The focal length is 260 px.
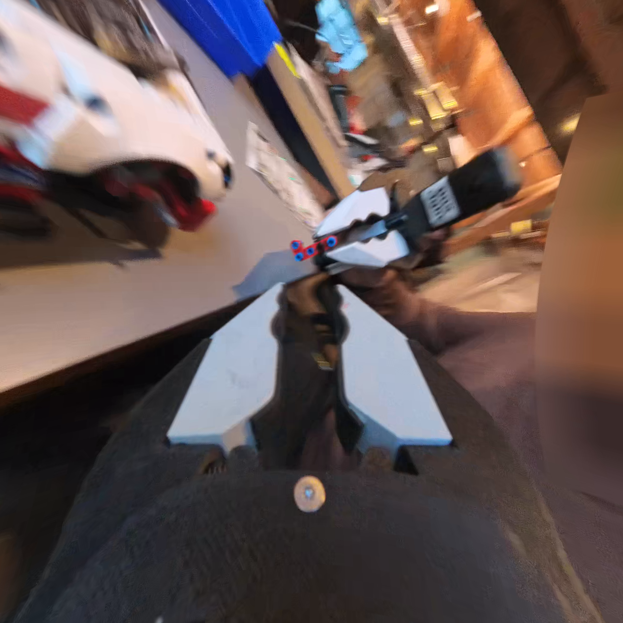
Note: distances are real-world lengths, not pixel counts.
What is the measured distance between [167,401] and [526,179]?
5.544m

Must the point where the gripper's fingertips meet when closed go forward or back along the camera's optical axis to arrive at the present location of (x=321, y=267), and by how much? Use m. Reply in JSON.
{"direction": "forward", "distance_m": 0.166}

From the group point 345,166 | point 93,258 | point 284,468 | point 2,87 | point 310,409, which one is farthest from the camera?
point 345,166

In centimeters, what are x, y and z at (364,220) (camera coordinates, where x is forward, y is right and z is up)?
(20.9, 4.3, 7.3)

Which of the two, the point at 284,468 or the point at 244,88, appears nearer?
the point at 284,468

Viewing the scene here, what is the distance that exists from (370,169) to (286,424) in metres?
0.652

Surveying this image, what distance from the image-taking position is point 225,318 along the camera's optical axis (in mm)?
218

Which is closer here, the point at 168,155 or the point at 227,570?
the point at 227,570

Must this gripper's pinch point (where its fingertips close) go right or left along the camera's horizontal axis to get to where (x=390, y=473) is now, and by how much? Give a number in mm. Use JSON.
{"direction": "right", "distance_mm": 16}

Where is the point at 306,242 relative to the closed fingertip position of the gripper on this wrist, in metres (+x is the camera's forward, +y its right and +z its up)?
(0.236, -0.008, 0.087)

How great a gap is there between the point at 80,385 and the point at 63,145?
9.4 centimetres

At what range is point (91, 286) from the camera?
0.393 ft

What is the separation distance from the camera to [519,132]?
399.8 cm

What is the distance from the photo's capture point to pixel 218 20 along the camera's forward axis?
367 mm

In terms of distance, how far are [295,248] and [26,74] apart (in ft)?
0.440

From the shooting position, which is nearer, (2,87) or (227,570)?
(227,570)

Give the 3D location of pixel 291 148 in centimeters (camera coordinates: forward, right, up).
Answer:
(58.5, -4.5, 36.6)

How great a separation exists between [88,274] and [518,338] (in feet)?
1.305

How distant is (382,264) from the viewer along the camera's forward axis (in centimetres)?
21.6

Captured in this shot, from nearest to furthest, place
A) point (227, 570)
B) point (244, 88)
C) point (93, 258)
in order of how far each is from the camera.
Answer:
point (227, 570) → point (93, 258) → point (244, 88)

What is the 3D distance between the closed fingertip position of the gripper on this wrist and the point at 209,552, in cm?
12.3

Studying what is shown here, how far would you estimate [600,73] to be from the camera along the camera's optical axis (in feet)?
8.532

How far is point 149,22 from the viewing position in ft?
0.344

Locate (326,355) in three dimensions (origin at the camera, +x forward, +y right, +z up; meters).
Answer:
(0.841, 0.050, -0.141)

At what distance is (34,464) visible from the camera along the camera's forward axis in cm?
9.3

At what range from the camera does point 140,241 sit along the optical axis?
15.2 centimetres

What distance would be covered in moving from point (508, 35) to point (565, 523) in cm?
511.2
